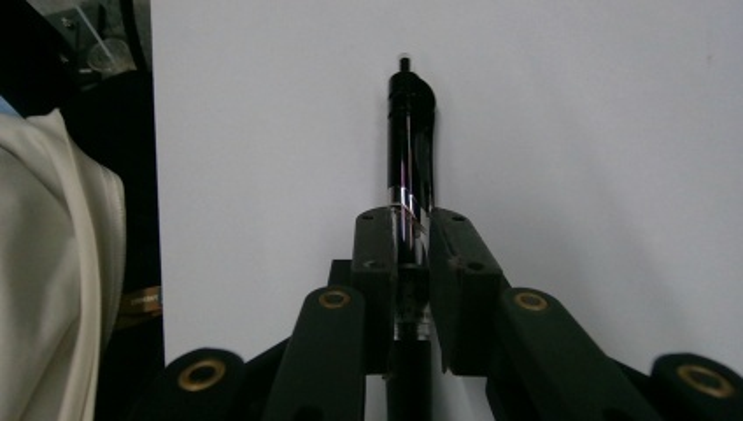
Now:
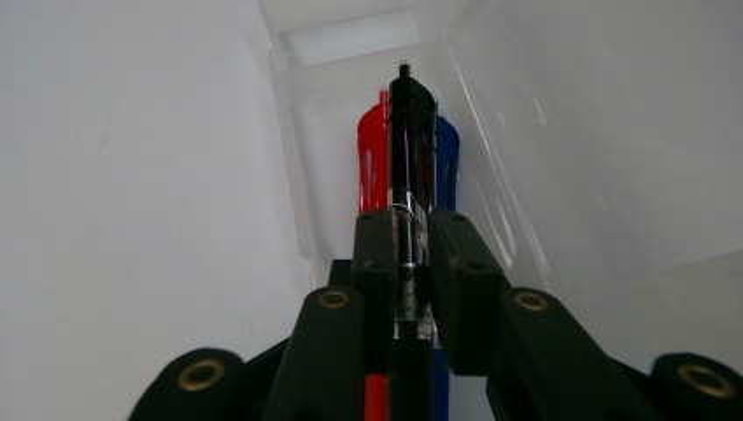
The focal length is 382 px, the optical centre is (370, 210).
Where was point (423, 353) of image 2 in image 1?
on the gripper
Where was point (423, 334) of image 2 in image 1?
moved
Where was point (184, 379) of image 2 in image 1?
on the gripper
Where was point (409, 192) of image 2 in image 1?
moved
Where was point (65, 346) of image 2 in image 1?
[730, 298]
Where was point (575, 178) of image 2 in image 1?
out of view
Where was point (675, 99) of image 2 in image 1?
out of view
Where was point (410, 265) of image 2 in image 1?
moved
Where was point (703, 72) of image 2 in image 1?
out of view
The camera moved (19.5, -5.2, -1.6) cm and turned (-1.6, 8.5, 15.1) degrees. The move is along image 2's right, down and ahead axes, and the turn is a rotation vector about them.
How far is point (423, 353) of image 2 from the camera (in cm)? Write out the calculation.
Same point in image 1: it moves with the camera, so can't triangulate
Estimated depth ≈ 8.7 cm
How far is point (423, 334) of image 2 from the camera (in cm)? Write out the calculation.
Same point in image 1: it moved, so can't triangulate
Estimated depth ≈ 8.8 cm
